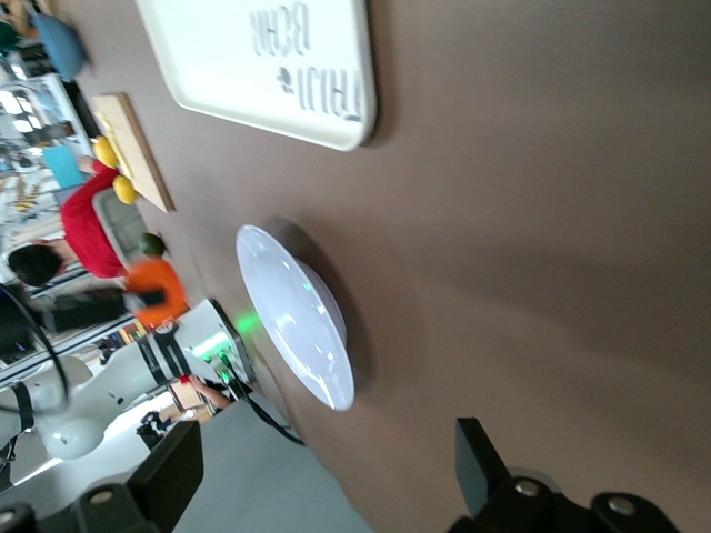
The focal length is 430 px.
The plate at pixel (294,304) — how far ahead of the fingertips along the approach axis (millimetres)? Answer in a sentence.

Along the tool axis, the plate at pixel (294,304) sits beyond the tool tip by 328 millimetres.

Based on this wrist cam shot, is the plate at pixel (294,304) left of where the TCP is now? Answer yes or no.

yes

